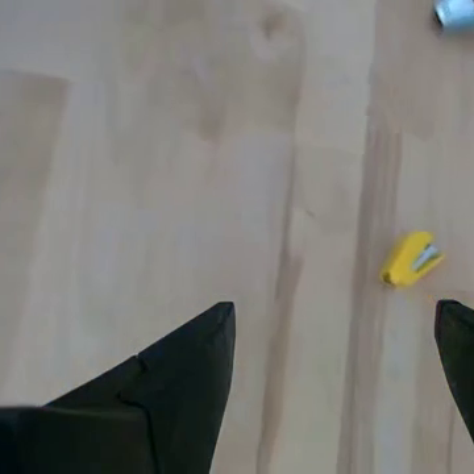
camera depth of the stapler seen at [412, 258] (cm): 26
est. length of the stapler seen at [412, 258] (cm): 4
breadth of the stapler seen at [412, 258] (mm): 25
